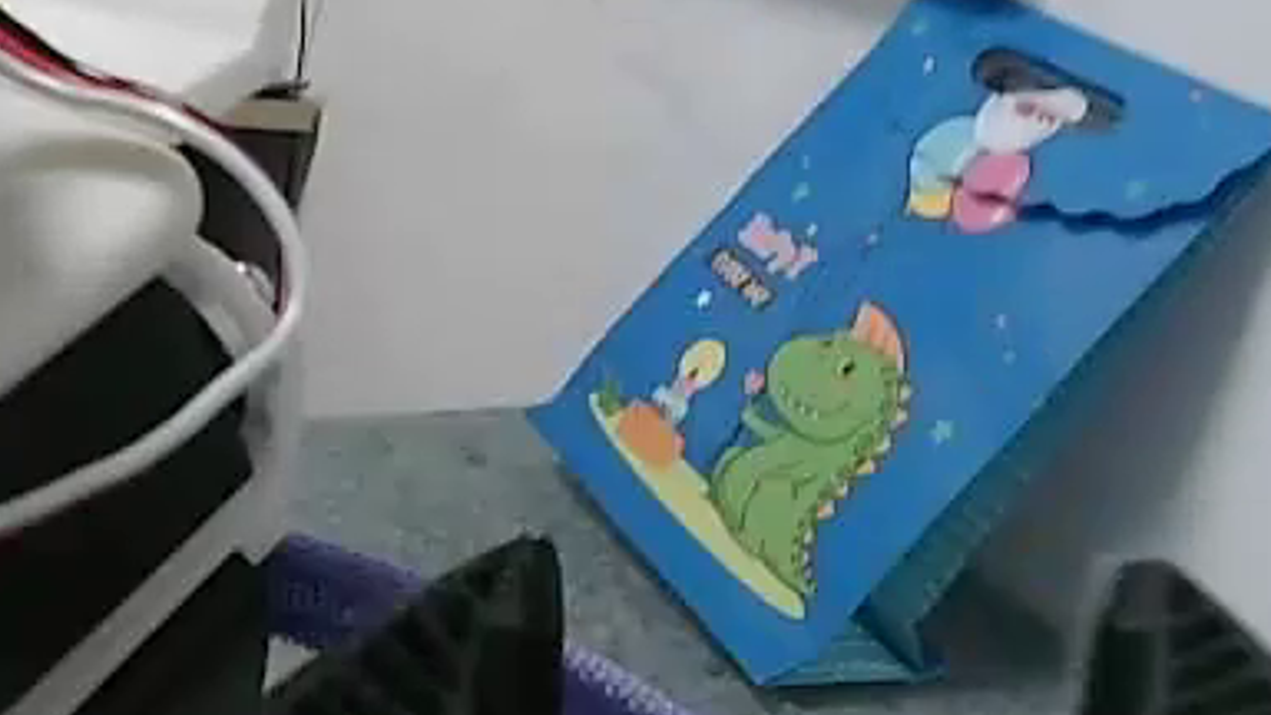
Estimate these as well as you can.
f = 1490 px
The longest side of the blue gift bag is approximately 0.253 metres.
